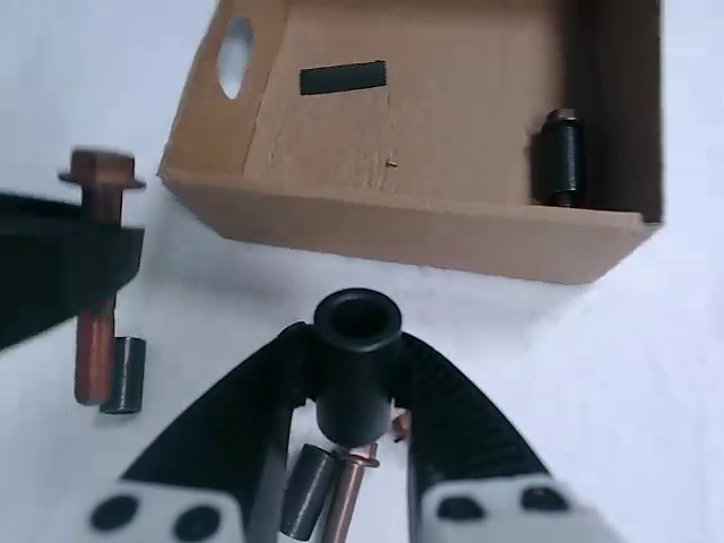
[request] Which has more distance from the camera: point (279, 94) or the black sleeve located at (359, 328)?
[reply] point (279, 94)
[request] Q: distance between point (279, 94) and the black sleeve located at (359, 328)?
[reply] about 210 mm
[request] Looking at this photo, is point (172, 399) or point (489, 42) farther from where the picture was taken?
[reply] point (489, 42)
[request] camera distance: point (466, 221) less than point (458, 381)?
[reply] no
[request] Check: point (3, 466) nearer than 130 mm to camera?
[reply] no
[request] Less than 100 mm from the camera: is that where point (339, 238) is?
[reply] no
